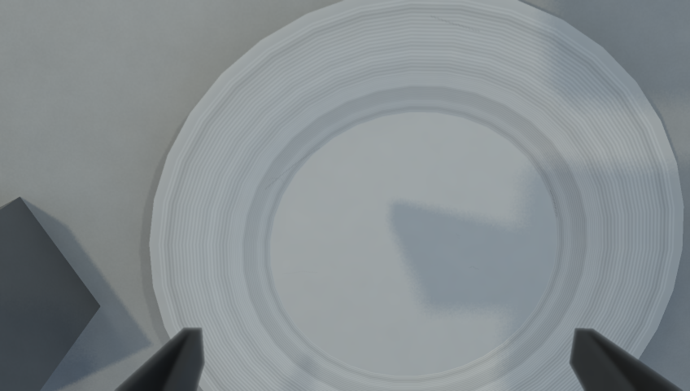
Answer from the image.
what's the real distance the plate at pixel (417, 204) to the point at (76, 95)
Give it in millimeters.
About 122 mm.
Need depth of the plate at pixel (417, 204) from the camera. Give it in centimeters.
About 21 cm.
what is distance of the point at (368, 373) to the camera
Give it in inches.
About 9 in.
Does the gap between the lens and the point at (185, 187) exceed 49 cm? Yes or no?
No.
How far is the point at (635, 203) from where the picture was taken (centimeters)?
About 21 cm.
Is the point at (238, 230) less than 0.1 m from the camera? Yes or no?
No.
